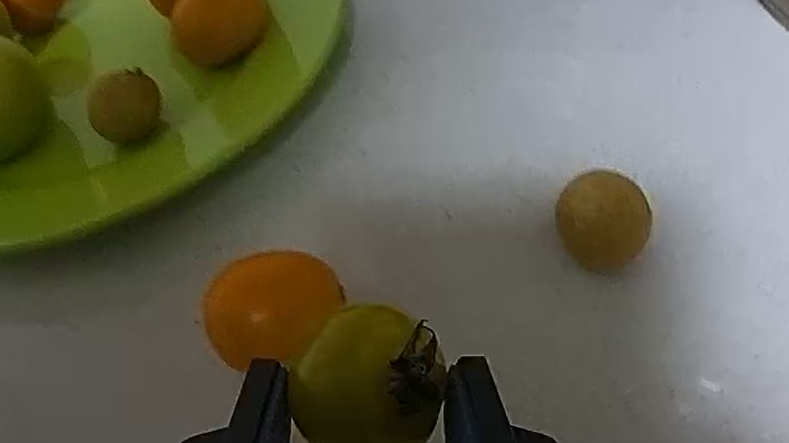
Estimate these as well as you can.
If the small yellow-brown fruit located at (x=601, y=220) slid into the orange located at (x=269, y=305), which way would the orange located at (x=269, y=305) get knocked from the camera's view, right or left?

left

Suppose the image is cut down the middle and the two halves trade places. Would the orange located at (x=269, y=305) then sit in the left-hand half?

no

Rotating the image by a full turn, which half holds the small yellow-brown fruit located at (x=601, y=220), right or left?

right

